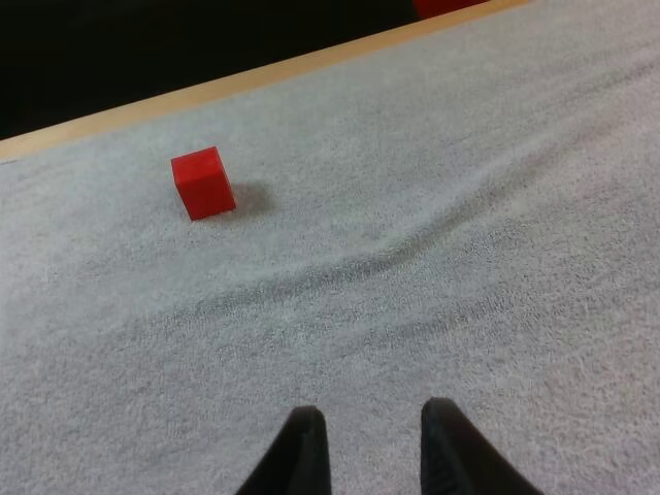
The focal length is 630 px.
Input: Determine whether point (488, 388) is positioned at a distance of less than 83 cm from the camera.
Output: Yes.
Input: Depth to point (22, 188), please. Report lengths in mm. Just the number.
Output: 583
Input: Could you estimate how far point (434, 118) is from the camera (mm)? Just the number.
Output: 578
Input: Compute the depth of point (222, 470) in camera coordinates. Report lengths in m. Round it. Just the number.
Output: 0.35
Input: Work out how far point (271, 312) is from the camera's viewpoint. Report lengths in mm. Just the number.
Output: 429
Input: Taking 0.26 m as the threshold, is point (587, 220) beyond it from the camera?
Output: Yes.
